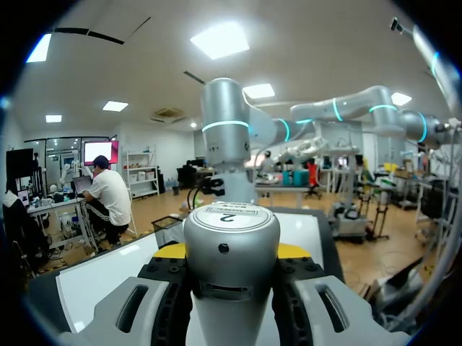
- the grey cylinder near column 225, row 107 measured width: 0.094 meters
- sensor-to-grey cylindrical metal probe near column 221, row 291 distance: 0.065 meters
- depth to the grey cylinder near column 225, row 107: 0.276 meters
